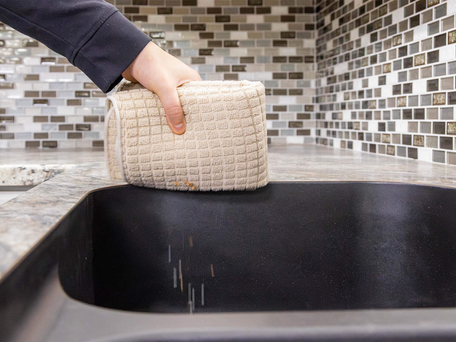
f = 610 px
Question: Measure the sleeve cuff for me, longest side. In inches, please. Reply in plain English.
Answer: The estimate for the length of the sleeve cuff is 3.6 inches.

Question: wondering how long the folded towel at (195, 150) is
In inches, please. Reply in plain English.
Answer: Judging from the image, the folded towel at (195, 150) is about 8.3 inches long.

Question: Estimate depth: the folded towel at (195, 150). In inches, please. Reply in plain English.
Answer: The z-distance from the camera to the folded towel at (195, 150) is 31.2 inches.

